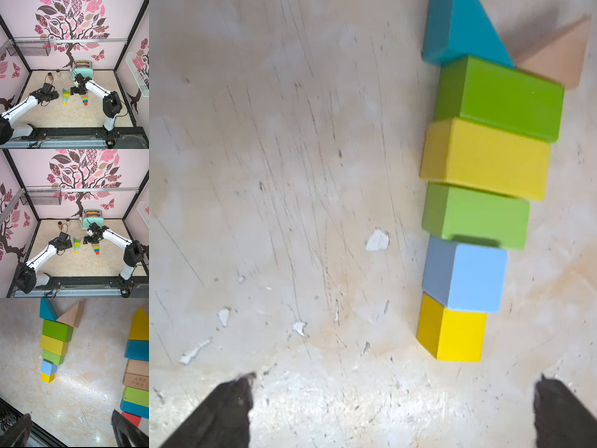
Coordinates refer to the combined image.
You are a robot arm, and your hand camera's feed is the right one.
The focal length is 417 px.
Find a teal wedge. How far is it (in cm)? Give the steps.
Pixel: (459, 20)
Edge pixels: (423, 47), (486, 13)
Size in the image = sqrt((486 - 423)^2 + (47 - 13)^2) = 72 px
True size ≈ 3.5 cm
Distance from the camera = focal length * true size / size in the image = 417 * 3.5 / 72 = 20.3 cm
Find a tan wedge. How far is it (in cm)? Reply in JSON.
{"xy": [560, 53], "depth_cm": 22.0}
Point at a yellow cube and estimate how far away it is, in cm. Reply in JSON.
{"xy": [452, 331], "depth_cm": 20.3}
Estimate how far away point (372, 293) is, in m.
0.216
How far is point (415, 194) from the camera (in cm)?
22.4
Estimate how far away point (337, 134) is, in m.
0.209
